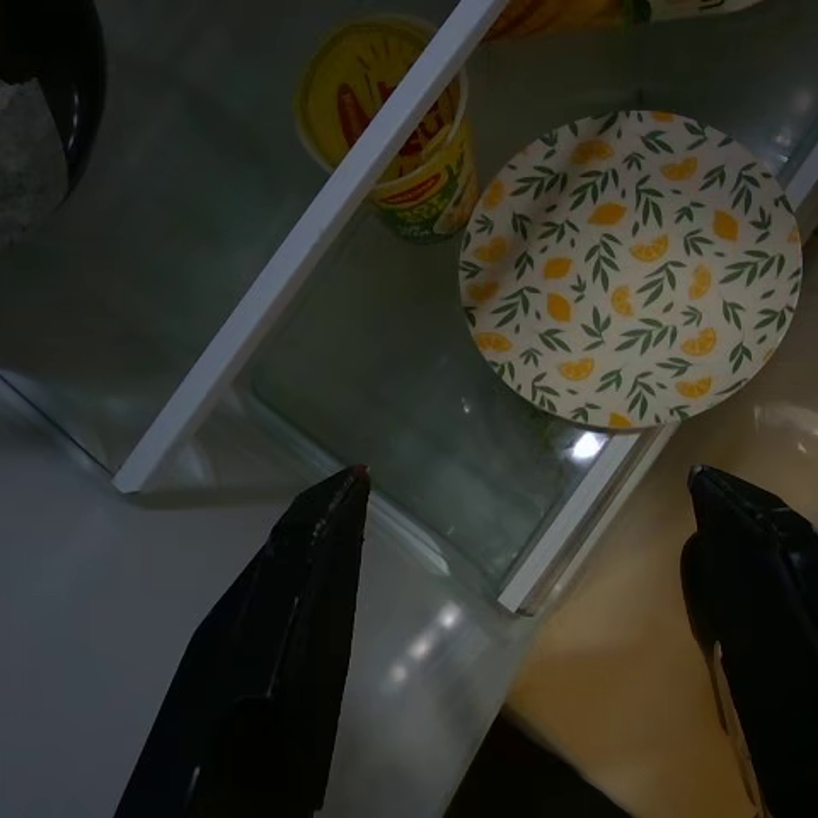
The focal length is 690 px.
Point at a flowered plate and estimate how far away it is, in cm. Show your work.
Pixel: (633, 247)
Edge pixels: (464, 301), (797, 238)
Size in the image = √((797 - 464)² + (301 - 238)²) = 339 px
Actual size ≈ 13.2 cm
Depth = focal length · actual size / size in the image = 690 · 13.2 / 339 = 26.9 cm
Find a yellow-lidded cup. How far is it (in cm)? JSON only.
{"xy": [428, 191], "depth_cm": 28.7}
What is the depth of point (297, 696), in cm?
7.5
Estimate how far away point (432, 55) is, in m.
0.19
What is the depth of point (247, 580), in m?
0.08
